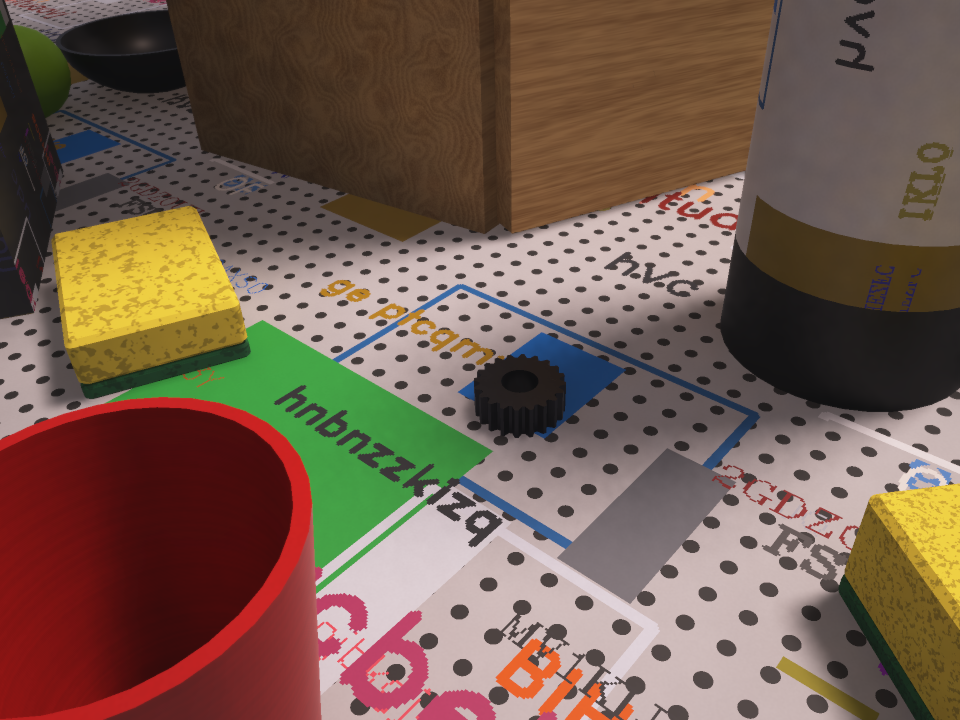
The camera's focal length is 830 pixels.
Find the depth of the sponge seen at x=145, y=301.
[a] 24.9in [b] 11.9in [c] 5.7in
b
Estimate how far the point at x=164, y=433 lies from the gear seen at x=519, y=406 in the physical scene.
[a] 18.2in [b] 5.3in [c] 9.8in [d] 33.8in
b
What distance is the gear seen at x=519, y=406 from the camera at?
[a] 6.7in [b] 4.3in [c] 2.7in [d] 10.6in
d
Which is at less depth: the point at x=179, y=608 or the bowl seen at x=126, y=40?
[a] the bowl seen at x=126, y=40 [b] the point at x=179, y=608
b
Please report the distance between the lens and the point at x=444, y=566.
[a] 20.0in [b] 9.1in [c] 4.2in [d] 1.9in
b
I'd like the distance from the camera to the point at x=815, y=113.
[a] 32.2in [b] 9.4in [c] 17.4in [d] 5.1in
b
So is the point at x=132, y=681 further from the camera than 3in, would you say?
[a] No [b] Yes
b
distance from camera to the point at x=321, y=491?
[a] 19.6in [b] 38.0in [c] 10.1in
c
